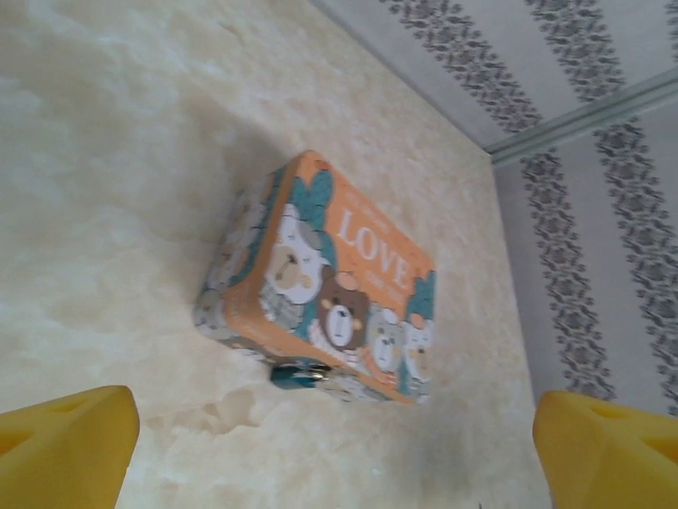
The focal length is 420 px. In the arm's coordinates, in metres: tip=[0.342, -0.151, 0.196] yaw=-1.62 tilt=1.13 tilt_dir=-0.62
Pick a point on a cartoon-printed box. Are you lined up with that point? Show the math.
Cartoon-printed box: pixel (316, 281)
Spot straight below the gripper: (56, 422)
Gap right in the image ~ 0.100 m
Gap up in the image ~ 0.084 m
Image right, in the arm's axes = (cos(yaw), sin(yaw)) = (cos(-1.62), sin(-1.62)) = (-0.049, -0.999)
Image up, in the arm's axes = (-sin(yaw), cos(yaw)) = (0.999, -0.049)
Move = gap right * image right + gap up * image up = 0.100 * (-0.049, -0.999) + 0.084 * (0.999, -0.049) = (0.079, -0.104) m
Goal = tip + move = (0.342, -0.151) + (0.079, -0.104) = (0.421, -0.255) m
Length of the move = sqrt(0.079**2 + (-0.104)**2) = 0.131 m
Lined up (within 0.02 m)? 0.131 >= 0.02, so no
